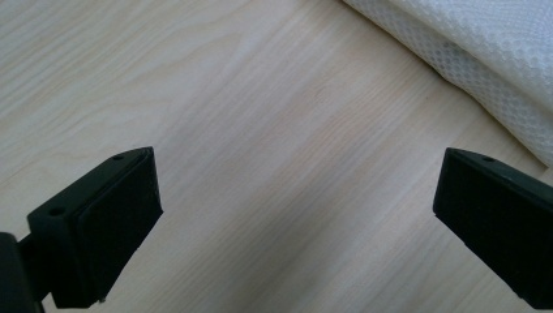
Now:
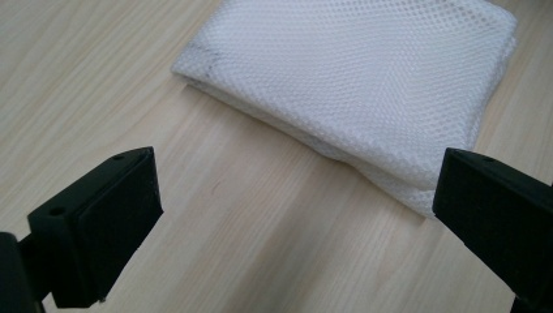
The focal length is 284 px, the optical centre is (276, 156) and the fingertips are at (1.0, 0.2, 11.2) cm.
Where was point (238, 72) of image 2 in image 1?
out of view
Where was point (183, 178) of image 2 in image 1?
[286, 73]
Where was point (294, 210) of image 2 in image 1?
[401, 132]
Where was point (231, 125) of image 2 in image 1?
[345, 29]
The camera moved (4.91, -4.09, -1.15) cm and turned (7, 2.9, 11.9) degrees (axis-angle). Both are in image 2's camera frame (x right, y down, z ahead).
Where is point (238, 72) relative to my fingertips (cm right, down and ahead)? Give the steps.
Match in image 1: out of view, so can't triangulate
Depth ≈ 17.8 cm
Right of the camera = (x − centre x) × depth ÷ focal length = (238 − 276) × 17.8 ÷ 284 = -2.4 cm
Down from the camera = (y − centre y) × depth ÷ focal length = (72 − 156) × 17.8 ÷ 284 = -5.3 cm
Offset = (right, down, depth) − fingertips = (-2.4, -5.3, 17.8) − (1.0, 0.2, 11.2) = (-3.4, -5.5, 6.6) cm
Between the fingers? no
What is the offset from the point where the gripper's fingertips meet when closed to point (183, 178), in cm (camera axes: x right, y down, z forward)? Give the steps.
Match in image 1: (286, 73)
Lens distortion: small
Corrected for the turn = (286, 73) rotated by (-7, -2.9, -11.9) degrees = (258, 110)
Disparity in x = 258 − 183 = 75 px
Pixels from centre = 258 − 276 = -18 px
Depth = (focal length × move right − pixels from centre × move ahead) ÷ disparity = (284 × 4.91 − (-18) × (-1.15)) ÷ 75 = (1394.44 − 20.7) ÷ 75 = 1373.74 ÷ 75 = 18.3 cm
Right of the camera = (x − centre x) × depth ÷ focal length = (183 − 276) × 18.3 ÷ 284 = -6.0 cm
Down from the camera = (y − centre y) × depth ÷ focal length = (178 − 156) × 18.3 ÷ 284 = 1.4 cm
Offset = (right, down, depth) − fingertips = (-6.0, 1.4, 18.3) − (1.0, 0.2, 11.2) = (-7.0, 1.2, 7.1) cm
Between the fingers? no
